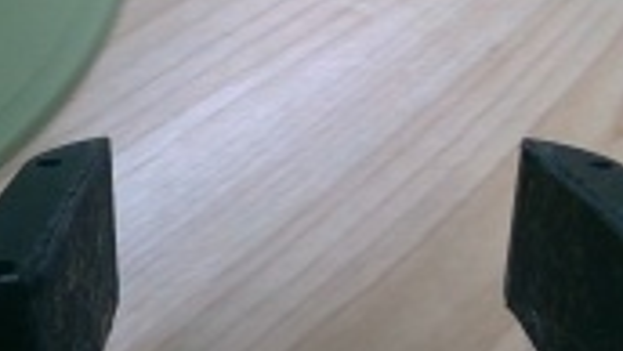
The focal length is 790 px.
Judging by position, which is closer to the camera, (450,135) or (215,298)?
(215,298)

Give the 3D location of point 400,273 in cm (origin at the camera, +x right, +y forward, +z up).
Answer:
(1.4, 13.1, -1.6)

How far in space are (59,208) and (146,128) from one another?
0.203 ft

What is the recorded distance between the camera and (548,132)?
149 mm

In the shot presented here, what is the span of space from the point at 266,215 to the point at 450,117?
0.132 ft

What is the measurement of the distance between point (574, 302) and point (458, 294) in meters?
0.045

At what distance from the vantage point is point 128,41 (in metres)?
0.146

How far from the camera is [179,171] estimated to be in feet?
0.441

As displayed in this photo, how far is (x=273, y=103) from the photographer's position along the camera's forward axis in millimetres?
144

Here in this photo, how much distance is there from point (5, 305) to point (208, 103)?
8.1cm

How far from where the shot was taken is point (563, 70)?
0.511 ft

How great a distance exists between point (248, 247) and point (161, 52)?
4.2 centimetres

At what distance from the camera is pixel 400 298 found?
0.129 metres

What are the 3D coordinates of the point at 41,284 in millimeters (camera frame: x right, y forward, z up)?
(-24, 67, -9)

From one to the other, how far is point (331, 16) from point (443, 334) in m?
0.065

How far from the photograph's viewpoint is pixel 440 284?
0.131m

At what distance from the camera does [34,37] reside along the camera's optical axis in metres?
0.139

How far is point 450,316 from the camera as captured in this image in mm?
128

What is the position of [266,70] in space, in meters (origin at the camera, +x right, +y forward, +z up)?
(-0.009, 0.147, 0.020)

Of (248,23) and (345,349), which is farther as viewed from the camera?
(248,23)
